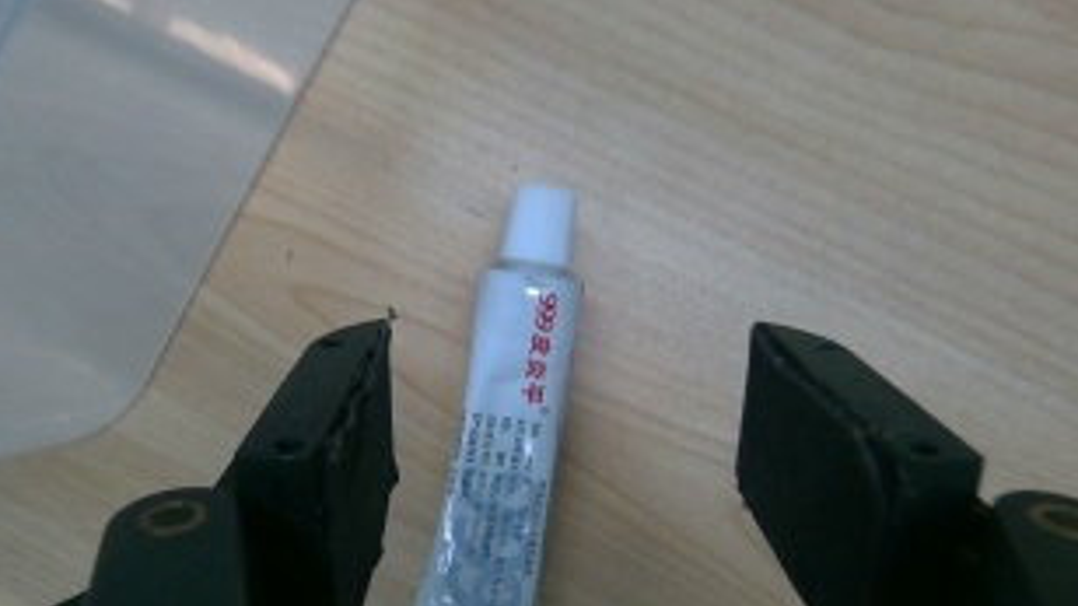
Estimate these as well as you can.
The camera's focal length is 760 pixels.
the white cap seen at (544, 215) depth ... 15.5 centimetres.
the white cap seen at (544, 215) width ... 1.3 centimetres.
